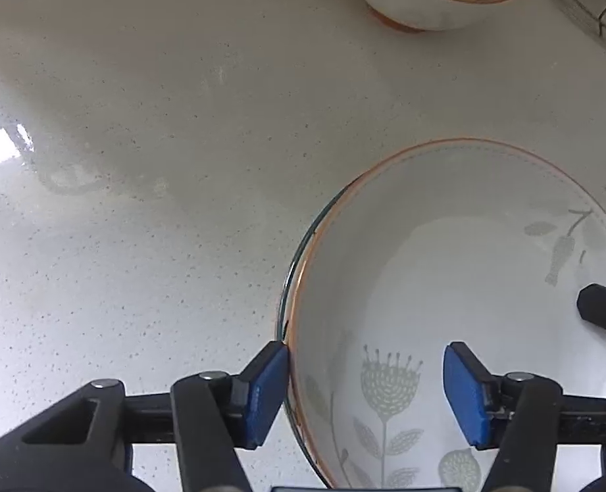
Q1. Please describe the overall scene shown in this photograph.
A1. A black gripper is positioned over a pale, speckled surface, with one finger on either side of the edge of a round dish. The dish is decorated with a plant motif, and part of another dish is visible at the top of the view.

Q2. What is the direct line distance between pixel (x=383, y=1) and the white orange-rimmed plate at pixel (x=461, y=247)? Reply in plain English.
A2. Straight-line distance, pixel (x=383, y=1) to the white orange-rimmed plate at pixel (x=461, y=247): 14.8 cm.

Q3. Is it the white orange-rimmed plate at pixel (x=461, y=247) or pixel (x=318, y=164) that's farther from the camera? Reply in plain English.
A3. Seen from the camera, of the white orange-rimmed plate at pixel (x=461, y=247) and pixel (x=318, y=164) the further one is pixel (x=318, y=164).

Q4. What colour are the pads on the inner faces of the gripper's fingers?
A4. The pads on the gripper's fingers are blue.

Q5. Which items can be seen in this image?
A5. The image shows a gripper, a round dish with a plant pattern, a dark-rimmed round item beneath it, part of another dish, and part of a clear object in the top right corner, all on a speckled surface.

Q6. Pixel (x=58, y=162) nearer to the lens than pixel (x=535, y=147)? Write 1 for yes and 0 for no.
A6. 1

